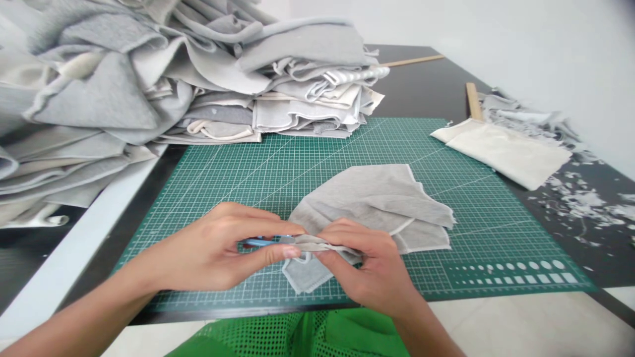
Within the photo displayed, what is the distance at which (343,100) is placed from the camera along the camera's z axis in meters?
0.264

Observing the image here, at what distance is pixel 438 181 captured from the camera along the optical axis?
285mm

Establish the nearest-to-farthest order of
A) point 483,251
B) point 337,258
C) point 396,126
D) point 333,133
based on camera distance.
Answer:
point 337,258, point 483,251, point 333,133, point 396,126

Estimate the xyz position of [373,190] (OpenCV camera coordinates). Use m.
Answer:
(0.102, 0.030, 0.259)

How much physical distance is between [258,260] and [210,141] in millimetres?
308

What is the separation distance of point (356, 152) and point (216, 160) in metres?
0.278

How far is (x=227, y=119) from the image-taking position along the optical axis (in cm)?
29.7

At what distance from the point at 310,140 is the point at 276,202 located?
19.0 cm

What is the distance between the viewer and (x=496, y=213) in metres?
0.254

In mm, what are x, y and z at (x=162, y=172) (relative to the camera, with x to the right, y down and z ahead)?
(-343, -16, 344)

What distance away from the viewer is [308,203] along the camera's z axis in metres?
0.227

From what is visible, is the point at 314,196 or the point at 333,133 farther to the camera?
the point at 333,133

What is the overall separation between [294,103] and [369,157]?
0.651ft

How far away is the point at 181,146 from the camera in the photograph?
0.343 meters

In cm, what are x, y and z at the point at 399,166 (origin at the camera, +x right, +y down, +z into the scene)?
(16.3, -2.7, 29.3)

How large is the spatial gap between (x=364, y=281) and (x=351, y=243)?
0.120ft

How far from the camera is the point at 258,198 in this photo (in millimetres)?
250

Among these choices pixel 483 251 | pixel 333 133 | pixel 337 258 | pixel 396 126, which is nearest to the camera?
pixel 337 258

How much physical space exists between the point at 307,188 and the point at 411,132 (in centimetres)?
30.9

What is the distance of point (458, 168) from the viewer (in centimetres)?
30.7

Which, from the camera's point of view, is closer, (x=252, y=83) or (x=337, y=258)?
(x=337, y=258)

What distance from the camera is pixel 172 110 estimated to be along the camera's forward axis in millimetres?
258
